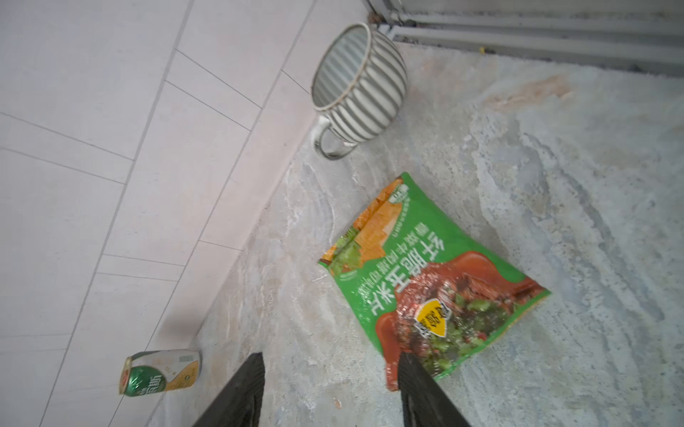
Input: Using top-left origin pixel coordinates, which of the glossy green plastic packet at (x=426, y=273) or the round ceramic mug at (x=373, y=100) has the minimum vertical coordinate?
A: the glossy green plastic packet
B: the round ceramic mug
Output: B: the round ceramic mug
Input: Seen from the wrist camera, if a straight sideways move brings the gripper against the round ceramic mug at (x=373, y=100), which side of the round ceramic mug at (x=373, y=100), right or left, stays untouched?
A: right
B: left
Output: A: right
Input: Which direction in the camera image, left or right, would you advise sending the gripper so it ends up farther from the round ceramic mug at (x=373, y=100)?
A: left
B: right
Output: A: left
